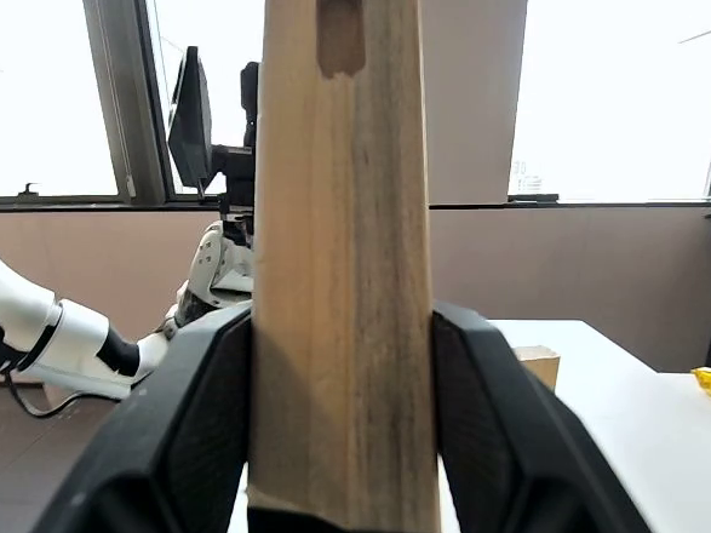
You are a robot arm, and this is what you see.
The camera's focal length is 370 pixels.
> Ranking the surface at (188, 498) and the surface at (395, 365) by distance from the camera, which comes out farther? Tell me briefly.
It's the surface at (395, 365).
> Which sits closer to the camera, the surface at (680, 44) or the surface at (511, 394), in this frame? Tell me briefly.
I'd say the surface at (511, 394).
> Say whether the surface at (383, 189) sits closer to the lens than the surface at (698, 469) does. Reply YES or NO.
YES
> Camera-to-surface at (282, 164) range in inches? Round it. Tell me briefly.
The camera is 4 in from the surface at (282, 164).
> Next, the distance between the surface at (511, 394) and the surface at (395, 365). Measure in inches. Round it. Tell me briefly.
Around 1 in.
